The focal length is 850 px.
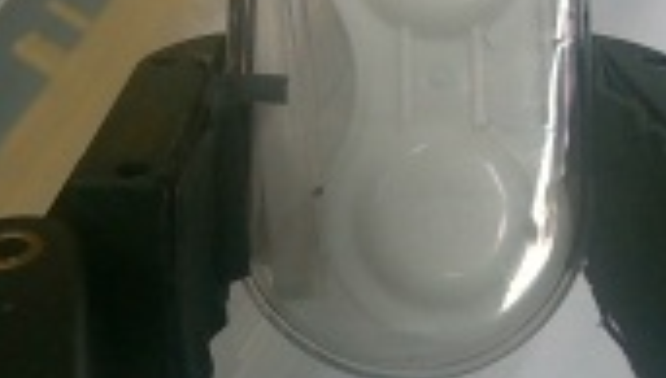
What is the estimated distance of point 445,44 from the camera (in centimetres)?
8.1

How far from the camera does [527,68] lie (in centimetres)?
8.2

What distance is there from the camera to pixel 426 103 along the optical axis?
8.2 centimetres

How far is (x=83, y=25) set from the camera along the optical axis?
0.598 ft

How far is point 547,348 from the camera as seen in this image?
226mm

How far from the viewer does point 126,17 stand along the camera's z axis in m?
0.195

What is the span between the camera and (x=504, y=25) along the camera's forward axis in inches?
3.20
